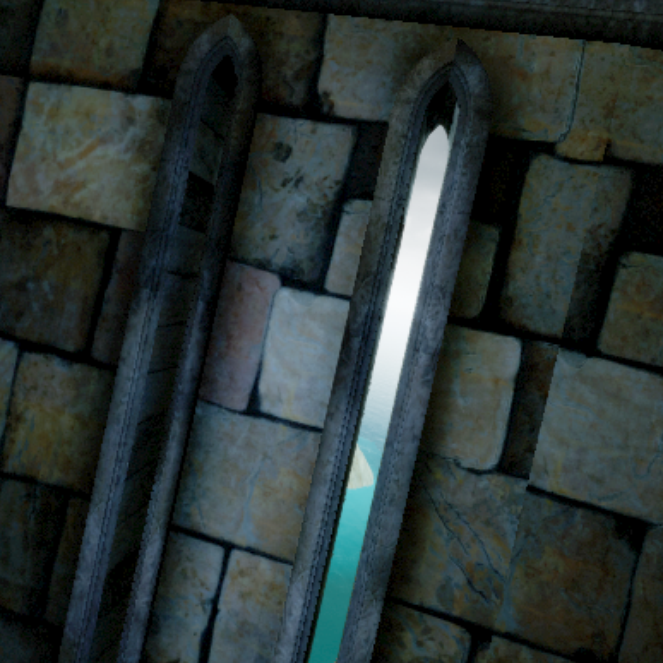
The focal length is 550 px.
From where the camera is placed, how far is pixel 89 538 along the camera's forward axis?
2.49m

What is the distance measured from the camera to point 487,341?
2.25 m

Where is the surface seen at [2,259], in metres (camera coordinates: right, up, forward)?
(-1.61, 0.35, 2.53)

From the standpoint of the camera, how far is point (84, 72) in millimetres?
2424

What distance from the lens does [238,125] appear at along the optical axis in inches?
90.3

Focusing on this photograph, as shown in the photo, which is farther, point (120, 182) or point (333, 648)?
point (333, 648)

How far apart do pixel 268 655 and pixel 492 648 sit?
926 millimetres

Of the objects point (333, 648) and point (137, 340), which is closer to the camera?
point (137, 340)

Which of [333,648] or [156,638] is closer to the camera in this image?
[156,638]

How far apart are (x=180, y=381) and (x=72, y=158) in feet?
3.86

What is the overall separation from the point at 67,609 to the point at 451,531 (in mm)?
1807

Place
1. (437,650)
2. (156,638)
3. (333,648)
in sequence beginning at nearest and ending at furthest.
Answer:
(437,650), (156,638), (333,648)

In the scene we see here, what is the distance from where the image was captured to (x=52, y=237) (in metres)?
2.49

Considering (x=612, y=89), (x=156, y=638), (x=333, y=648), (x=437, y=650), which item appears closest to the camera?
(x=612, y=89)

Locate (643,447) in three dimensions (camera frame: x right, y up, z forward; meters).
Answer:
(1.16, -0.43, 2.21)

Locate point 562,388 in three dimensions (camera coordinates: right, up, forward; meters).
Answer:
(0.88, -0.21, 2.22)

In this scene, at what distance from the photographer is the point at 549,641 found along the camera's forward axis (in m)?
2.29

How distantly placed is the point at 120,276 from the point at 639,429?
2.23 metres

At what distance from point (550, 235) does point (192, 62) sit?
1675mm

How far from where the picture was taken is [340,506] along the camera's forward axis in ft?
8.49

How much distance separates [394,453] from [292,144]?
136cm

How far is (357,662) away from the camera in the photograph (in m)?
2.34

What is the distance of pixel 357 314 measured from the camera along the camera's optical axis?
7.44ft
